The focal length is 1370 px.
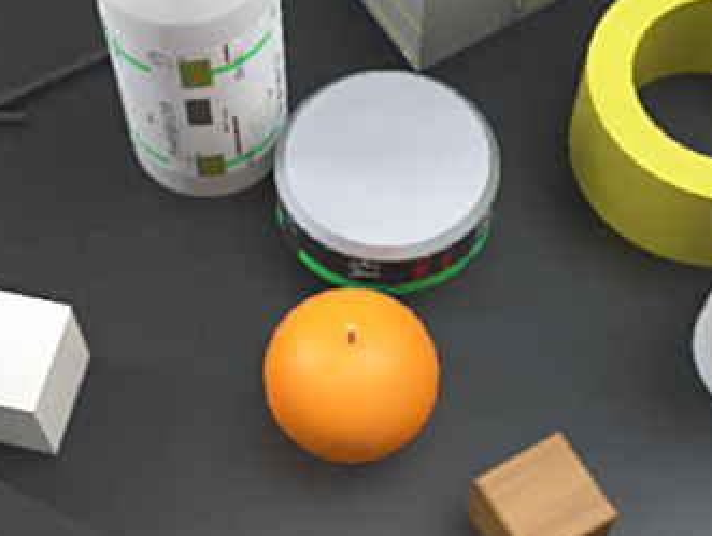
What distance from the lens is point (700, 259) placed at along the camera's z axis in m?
0.535

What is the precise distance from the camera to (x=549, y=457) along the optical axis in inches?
18.26

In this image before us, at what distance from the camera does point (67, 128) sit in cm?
56.8

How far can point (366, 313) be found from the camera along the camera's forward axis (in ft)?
1.531

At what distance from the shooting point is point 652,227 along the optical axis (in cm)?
52.7
